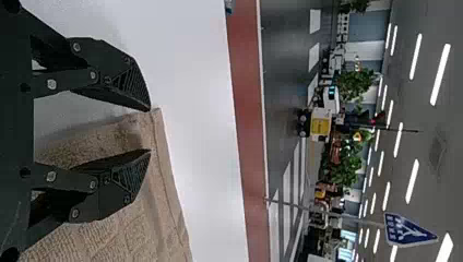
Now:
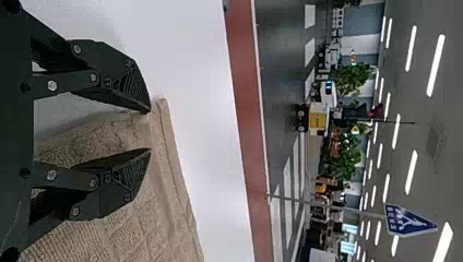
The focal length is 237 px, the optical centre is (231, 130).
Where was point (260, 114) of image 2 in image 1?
[261, 117]
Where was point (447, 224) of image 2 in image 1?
[447, 235]
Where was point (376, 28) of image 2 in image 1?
[381, 35]
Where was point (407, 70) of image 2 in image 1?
[411, 78]
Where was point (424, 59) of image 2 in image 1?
[428, 68]
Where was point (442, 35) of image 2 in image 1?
[448, 45]
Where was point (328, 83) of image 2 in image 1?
[331, 88]
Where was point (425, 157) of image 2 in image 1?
[427, 166]
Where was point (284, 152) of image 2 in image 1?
[284, 156]
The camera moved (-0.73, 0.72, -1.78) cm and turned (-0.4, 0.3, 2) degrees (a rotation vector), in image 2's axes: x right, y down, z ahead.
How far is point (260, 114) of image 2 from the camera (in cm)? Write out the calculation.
In image 1: (261, 117)
Lens distortion: small
Corrected for the turn = (261, 117) rotated by (0.4, -0.3, -2) degrees = (259, 114)
Shift in x = 259 − 260 = -1 px, too small to triangulate
Estimated depth ≈ 311.2 cm
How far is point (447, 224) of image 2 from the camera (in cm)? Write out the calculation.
In image 1: (447, 235)
Lens distortion: small
Corrected for the turn = (447, 235) rotated by (0.4, -0.3, -2) degrees = (448, 225)
Shift in x = 448 − 447 = 1 px, too small to triangulate
Estimated depth ≈ 390.4 cm
